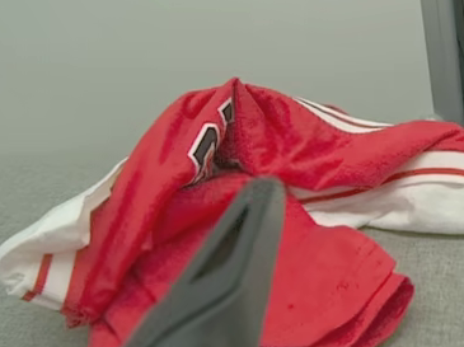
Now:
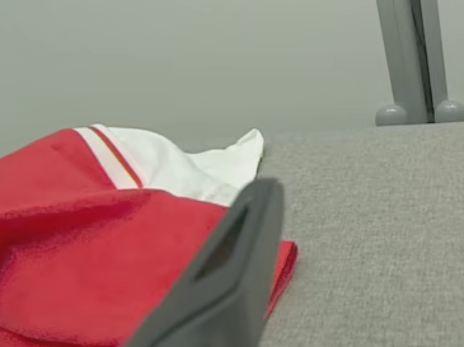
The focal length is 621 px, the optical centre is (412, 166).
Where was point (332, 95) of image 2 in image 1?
[374, 102]
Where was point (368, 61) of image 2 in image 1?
[410, 71]
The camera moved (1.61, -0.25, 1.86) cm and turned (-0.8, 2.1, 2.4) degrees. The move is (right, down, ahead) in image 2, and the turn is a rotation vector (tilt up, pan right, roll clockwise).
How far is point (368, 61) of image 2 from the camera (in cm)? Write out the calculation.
Match in image 1: (410, 71)
Lens distortion: small
Corrected for the turn = (410, 71) rotated by (0.8, -2.1, -2.4) degrees = (383, 63)
Disparity in x = 383 - 368 = 15 px
Pixels from centre = 383 - 412 = -29 px
Depth = (focal length * move right - pixels from centre * move ahead) / disparity = (621 * 1.61 - (-29) * 1.86) / 15 = (999.81 - (-53.94)) / 15 = 1053.75 / 15 = 70.2 cm
